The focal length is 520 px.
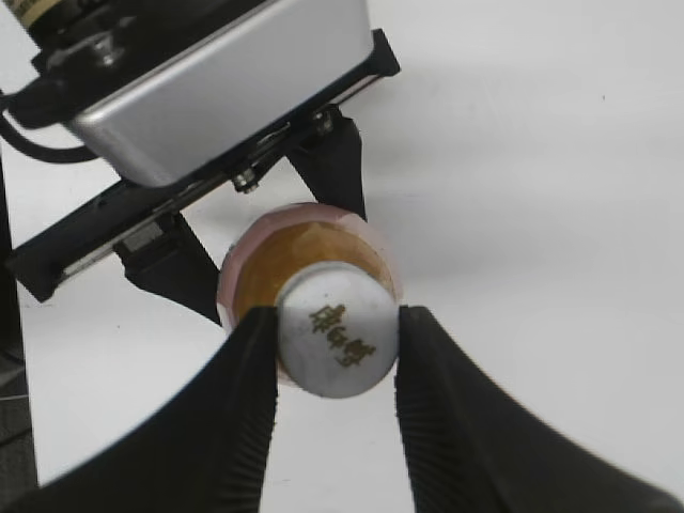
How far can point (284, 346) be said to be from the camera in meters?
0.12

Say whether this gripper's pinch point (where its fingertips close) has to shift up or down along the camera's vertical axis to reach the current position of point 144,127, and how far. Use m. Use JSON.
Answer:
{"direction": "up", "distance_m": 0.048}

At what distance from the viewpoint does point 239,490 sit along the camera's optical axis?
7.8 centimetres

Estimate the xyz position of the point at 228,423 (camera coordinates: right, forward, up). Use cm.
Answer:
(-1.7, 7.5, -2.7)

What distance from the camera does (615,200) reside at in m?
0.37

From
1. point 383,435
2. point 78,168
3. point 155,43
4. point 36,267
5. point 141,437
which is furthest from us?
point 383,435

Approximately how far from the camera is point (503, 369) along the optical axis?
367 millimetres

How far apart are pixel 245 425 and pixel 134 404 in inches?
11.16

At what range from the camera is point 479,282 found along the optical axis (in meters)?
0.36

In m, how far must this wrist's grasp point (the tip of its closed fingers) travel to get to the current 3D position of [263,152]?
0.10

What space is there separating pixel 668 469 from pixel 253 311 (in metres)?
0.41

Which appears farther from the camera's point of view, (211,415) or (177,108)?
(177,108)

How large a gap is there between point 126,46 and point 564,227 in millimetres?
324

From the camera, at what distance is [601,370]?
0.38m

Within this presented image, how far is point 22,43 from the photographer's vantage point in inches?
12.06

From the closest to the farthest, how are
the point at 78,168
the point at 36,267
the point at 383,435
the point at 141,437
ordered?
the point at 141,437
the point at 36,267
the point at 78,168
the point at 383,435

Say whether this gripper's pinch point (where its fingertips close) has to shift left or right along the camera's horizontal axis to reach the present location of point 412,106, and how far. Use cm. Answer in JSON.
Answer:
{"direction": "right", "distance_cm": 4.5}

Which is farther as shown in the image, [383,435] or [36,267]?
[383,435]

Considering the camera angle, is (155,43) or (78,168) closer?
(155,43)

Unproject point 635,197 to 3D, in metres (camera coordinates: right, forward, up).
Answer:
(0.203, 0.369, 0.028)

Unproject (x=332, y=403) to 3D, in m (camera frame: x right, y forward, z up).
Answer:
(-0.008, 0.351, -0.111)

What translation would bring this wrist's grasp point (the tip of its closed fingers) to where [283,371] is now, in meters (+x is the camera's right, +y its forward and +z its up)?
(-0.013, 0.001, -0.006)

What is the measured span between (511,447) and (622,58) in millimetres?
368

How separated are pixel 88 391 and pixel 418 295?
0.713 feet

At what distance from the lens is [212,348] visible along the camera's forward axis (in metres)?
0.34

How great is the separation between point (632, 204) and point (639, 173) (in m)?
0.02

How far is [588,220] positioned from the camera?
36.7 centimetres
